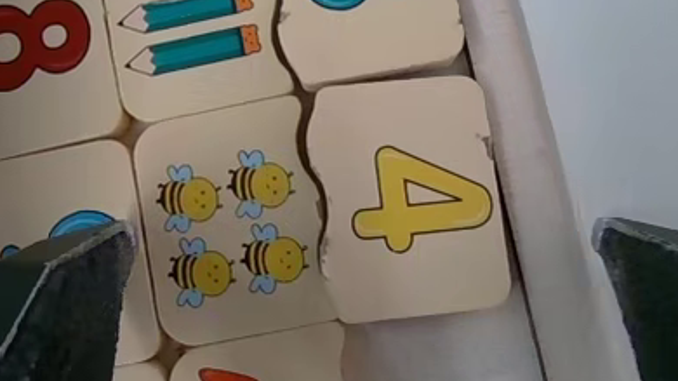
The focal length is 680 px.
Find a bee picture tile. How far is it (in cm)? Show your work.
Position in the image: (223, 181)
Endpoints: (214, 112), (251, 335)
Size in the image = √((251 − 214)² + (335 − 112)²) = 226 px
Real size ≈ 3.5 cm
Distance = focal length × real size / size in the image = 680 × 3.5 / 226 = 10.5 cm
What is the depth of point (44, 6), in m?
0.111
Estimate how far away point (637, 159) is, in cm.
10.4
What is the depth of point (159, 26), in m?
0.109
